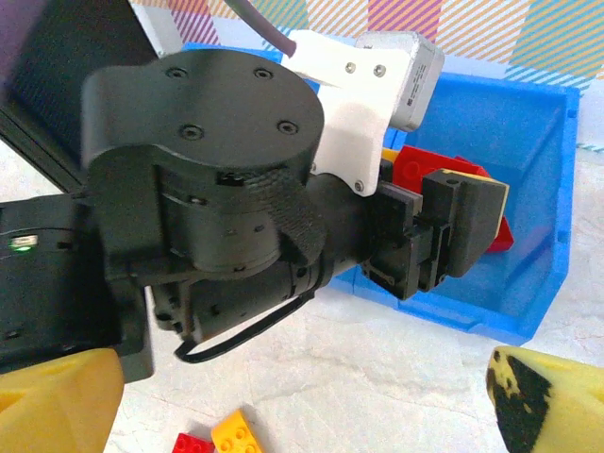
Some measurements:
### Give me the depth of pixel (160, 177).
About 98mm.

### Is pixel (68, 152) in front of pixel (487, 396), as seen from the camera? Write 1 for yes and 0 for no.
0

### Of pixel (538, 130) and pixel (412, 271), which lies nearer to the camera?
Pixel (412, 271).

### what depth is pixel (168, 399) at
About 371mm.

